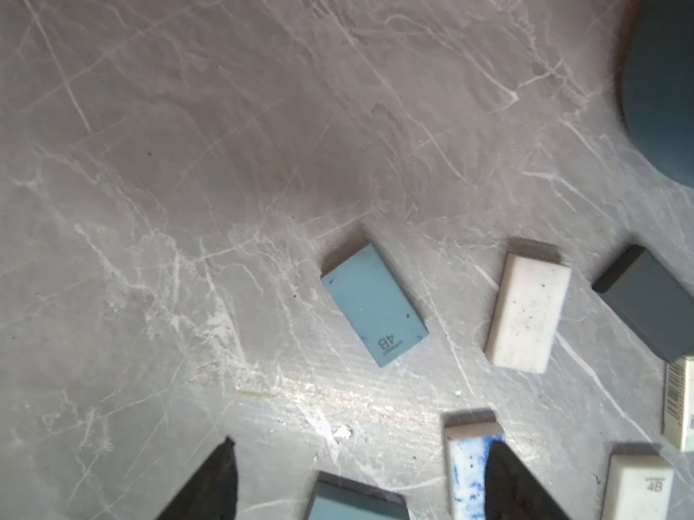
Prompt: How long is the white block eraser seen at x=536, y=281 in reality, in inches?
Response: Best guess, 1.7 inches.

